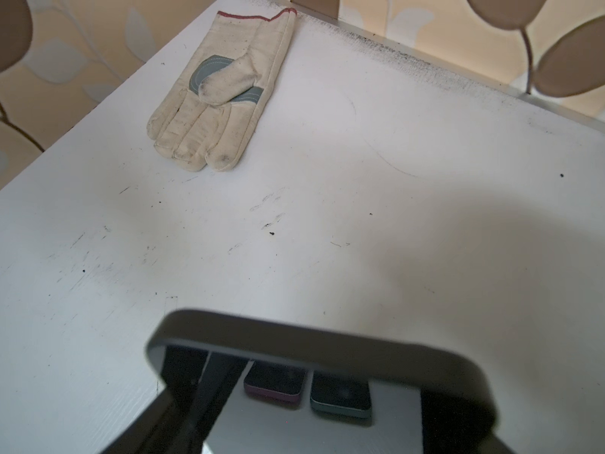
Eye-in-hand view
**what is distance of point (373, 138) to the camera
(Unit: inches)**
11.1in, roughly.

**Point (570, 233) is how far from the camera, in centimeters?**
Around 22.4cm.

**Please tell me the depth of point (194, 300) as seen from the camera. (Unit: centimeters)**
24.4cm or so.

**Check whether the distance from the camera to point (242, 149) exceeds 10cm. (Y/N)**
Y

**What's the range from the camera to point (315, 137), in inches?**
11.5in from the camera.

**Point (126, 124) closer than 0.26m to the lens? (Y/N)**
N

